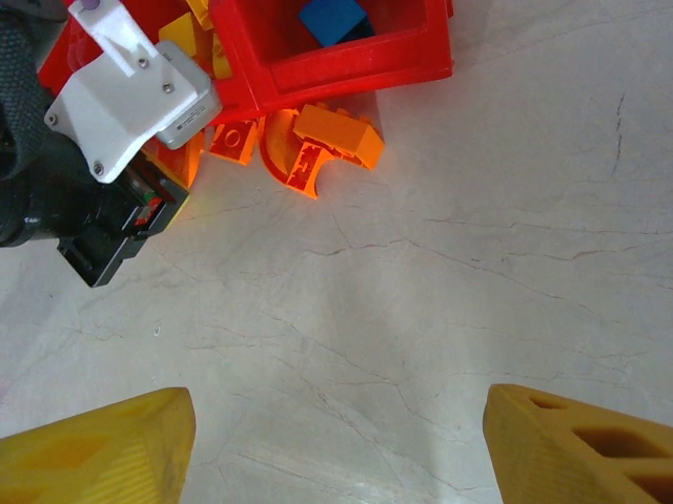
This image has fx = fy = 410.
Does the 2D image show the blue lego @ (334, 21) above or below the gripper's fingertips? In the 2D image, the blue lego @ (334, 21) is above the gripper's fingertips.
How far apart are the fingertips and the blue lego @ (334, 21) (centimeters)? 23.8cm away.
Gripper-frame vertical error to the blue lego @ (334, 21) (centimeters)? You'd move 8.9cm up.
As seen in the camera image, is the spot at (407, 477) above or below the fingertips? In the camera image, the spot at (407, 477) is below the fingertips.
